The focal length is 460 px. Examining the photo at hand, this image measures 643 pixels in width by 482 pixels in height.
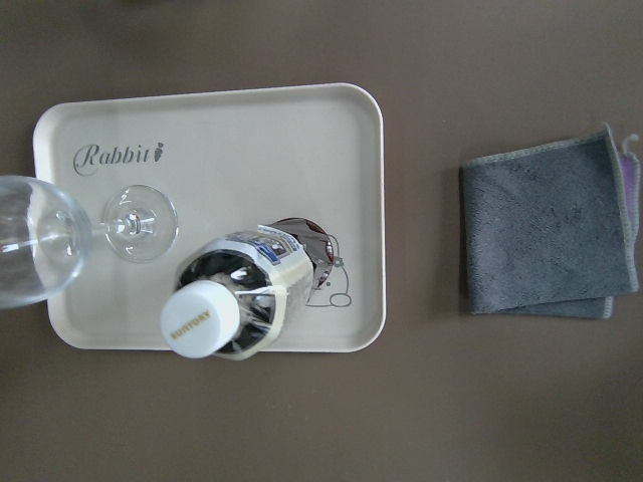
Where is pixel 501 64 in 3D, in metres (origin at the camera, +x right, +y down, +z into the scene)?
(0.136, -0.133, 0.353)

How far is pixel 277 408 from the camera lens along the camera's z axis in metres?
0.41

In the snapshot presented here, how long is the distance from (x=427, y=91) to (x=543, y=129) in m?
0.09

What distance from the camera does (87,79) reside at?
1.330 feet

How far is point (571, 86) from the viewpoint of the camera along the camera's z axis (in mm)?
348

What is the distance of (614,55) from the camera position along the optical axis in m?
0.34

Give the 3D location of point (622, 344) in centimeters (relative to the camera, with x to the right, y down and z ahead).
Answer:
(23.4, 8.2, 36.2)

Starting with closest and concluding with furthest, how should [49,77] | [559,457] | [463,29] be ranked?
[463,29] < [559,457] < [49,77]

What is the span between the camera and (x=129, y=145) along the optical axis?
1.329 feet

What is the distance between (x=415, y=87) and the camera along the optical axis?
36.5cm

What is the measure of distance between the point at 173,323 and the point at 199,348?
1.6 cm

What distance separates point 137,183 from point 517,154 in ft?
1.04

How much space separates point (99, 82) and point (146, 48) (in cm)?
5.2

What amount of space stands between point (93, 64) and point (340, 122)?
22.2cm

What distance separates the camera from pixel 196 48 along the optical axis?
0.39 m

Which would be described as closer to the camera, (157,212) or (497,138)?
(497,138)

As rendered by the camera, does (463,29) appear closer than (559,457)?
Yes

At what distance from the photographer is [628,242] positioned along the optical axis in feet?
1.12

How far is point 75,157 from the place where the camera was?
0.41 meters

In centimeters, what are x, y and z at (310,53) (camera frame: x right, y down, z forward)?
(-1.0, -15.0, 37.4)

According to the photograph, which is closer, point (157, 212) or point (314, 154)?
point (314, 154)

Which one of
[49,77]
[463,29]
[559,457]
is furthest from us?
[49,77]

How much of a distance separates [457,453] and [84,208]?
0.39 metres
